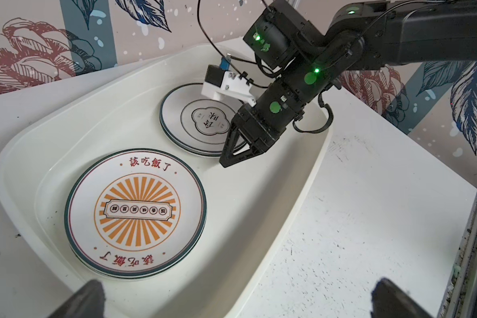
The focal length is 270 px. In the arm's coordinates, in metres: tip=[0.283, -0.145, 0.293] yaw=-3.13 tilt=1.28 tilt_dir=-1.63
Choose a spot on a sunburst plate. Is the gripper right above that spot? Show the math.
Sunburst plate: at (136, 212)
Going straight down, the gripper lands: below the image
Error right in the image ≈ -0.078 m
Error up in the image ≈ 0.173 m
Image right, in the arm's axes = (cos(yaw), sin(yaw)) = (cos(-3.13), sin(-3.13)) = (-1.000, -0.012)
Image up, in the arm's axes = (-sin(yaw), cos(yaw)) = (0.012, -1.000)
Move = error right × image right + error up × image up = -0.078 × (-1.000, -0.012) + 0.173 × (0.012, -1.000) = (0.080, -0.172) m
Target = tip + move = (0.283, -0.145) + (0.080, -0.172) = (0.363, -0.317) m
Distance to move = √(0.080² + (-0.172)²) = 0.190 m
Lined up (within 0.02 m)? 0.190 ≥ 0.02, so no
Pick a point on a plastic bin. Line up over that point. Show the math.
Plastic bin: at (245, 243)
Going straight down, the gripper lands: below the image
Error right in the image ≈ 0.082 m
Error up in the image ≈ 0.158 m
Image right, in the arm's axes = (cos(yaw), sin(yaw)) = (cos(-3.13), sin(-3.13)) = (-1.000, -0.012)
Image up, in the arm's axes = (-sin(yaw), cos(yaw)) = (0.012, -1.000)
Move = error right × image right + error up × image up = 0.082 × (-1.000, -0.012) + 0.158 × (0.012, -1.000) = (-0.080, -0.159) m
Target = tip + move = (0.283, -0.145) + (-0.080, -0.159) = (0.203, -0.304) m
Distance to move = √((-0.080)² + (-0.159)²) = 0.178 m
Lined up to begin with (within 0.02 m)? 0.178 ≥ 0.02, so no
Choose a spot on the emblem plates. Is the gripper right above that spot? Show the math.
Emblem plates: at (182, 125)
Going straight down, the gripper lands: below the image
Error right in the image ≈ -0.037 m
Error up in the image ≈ 0.346 m
Image right, in the arm's axes = (cos(yaw), sin(yaw)) = (cos(-3.13), sin(-3.13)) = (-1.000, -0.012)
Image up, in the arm's axes = (-sin(yaw), cos(yaw)) = (0.012, -1.000)
Move = error right × image right + error up × image up = -0.037 × (-1.000, -0.012) + 0.346 × (0.012, -1.000) = (0.041, -0.346) m
Target = tip + move = (0.283, -0.145) + (0.041, -0.346) = (0.324, -0.491) m
Distance to move = √(0.041² + (-0.346)²) = 0.348 m
Lined up (within 0.02 m)? 0.348 ≥ 0.02, so no
